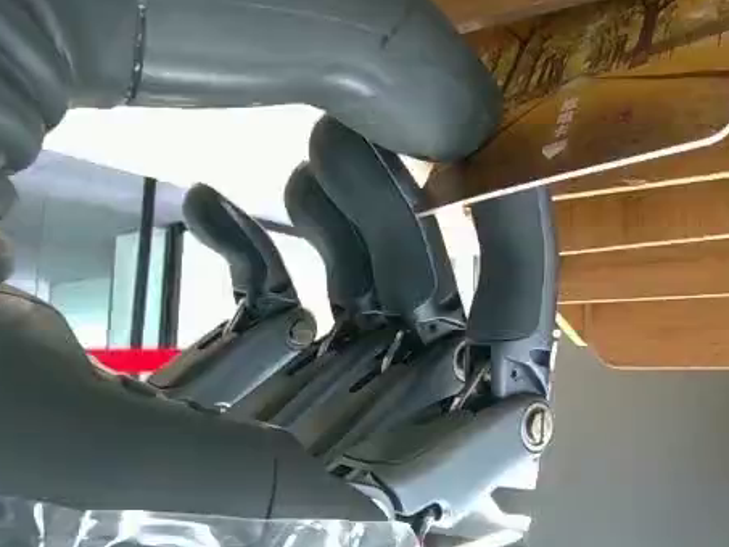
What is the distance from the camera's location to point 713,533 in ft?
0.83

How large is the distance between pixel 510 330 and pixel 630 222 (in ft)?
0.24

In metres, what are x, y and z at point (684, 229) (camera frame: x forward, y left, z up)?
(0.170, -0.083, 0.012)

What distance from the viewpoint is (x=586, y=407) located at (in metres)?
0.30

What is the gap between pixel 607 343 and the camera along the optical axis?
0.725 feet

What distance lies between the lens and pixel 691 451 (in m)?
0.27

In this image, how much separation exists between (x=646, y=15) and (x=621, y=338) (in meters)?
0.14

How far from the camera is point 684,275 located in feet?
0.62

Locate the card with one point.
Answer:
[605,84]

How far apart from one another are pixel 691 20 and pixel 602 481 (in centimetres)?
23.5

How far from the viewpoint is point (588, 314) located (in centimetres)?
22.5

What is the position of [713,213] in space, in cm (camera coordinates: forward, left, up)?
(16.7, -8.9, 1.6)

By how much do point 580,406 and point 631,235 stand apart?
0.475ft

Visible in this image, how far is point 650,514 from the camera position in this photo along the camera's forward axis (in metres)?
0.27

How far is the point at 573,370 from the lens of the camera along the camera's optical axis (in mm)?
309
